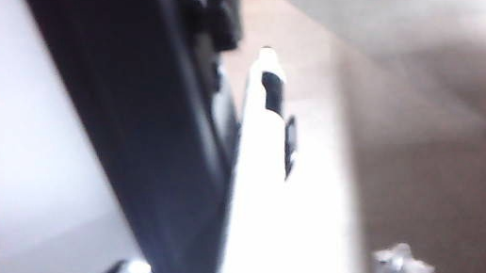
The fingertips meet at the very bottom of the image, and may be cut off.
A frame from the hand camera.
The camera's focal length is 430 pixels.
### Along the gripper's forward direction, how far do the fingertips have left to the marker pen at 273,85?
3.2 in

